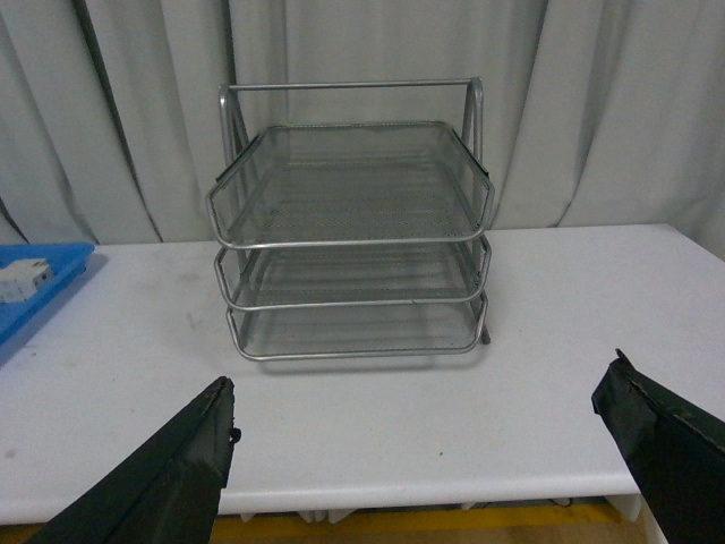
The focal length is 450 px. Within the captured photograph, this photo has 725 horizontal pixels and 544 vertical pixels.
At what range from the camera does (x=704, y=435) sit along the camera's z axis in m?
0.073

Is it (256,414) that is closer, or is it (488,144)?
(256,414)

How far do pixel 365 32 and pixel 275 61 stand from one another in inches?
4.92

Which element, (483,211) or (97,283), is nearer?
(483,211)

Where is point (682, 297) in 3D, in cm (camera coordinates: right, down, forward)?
(41.3, 2.6, 57.8)

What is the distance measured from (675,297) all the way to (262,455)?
1.778 ft

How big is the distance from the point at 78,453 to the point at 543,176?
0.682 m

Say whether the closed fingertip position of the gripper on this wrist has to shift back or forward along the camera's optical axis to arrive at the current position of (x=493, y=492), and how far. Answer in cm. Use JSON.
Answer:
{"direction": "forward", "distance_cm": 25.9}

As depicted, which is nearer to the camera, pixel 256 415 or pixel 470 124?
pixel 256 415

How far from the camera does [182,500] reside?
0.252 feet

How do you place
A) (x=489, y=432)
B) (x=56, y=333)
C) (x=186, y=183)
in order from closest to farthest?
(x=489, y=432) < (x=56, y=333) < (x=186, y=183)

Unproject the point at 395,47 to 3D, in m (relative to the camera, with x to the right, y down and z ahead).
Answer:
(0.044, -0.306, 0.595)

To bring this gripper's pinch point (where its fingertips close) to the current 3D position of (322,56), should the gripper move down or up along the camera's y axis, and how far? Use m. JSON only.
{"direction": "up", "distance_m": 0.318}

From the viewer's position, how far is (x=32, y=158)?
0.657 meters

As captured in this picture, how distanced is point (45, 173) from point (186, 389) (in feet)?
1.486

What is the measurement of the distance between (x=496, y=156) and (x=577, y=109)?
0.406ft

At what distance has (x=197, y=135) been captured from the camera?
639 mm

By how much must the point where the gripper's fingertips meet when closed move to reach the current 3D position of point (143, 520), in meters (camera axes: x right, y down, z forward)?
(-0.040, 0.013, -0.034)

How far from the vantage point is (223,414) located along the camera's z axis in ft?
0.306

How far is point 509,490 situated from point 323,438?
0.161 meters

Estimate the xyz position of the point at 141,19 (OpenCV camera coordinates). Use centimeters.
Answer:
(-27.7, -32.3, 55.9)

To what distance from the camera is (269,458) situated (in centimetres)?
38.6

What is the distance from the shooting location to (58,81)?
59.6 centimetres

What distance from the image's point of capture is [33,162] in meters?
0.662

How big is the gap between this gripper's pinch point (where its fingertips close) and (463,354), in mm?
411

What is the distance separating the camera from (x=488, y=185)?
401 mm

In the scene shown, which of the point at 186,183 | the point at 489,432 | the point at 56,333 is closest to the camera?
the point at 489,432
